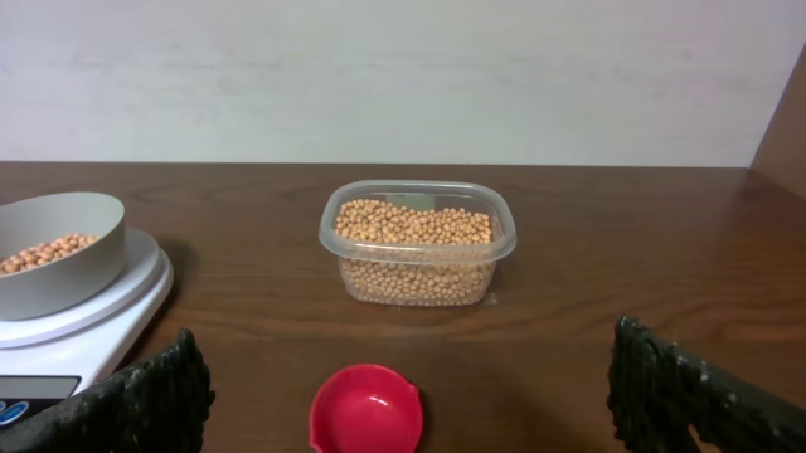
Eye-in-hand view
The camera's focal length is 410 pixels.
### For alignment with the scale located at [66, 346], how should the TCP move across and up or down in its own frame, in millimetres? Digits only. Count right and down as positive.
[-234, 125]

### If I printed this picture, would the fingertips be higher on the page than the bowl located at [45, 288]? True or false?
false

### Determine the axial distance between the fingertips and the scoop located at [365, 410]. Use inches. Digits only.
4.4

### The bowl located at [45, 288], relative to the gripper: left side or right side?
left

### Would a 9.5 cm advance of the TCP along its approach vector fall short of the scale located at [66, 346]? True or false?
true

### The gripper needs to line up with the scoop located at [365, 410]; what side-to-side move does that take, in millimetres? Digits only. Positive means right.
-21

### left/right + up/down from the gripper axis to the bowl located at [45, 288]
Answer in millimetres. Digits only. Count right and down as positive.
[-235, 79]

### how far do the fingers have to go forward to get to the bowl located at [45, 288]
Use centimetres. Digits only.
15.3

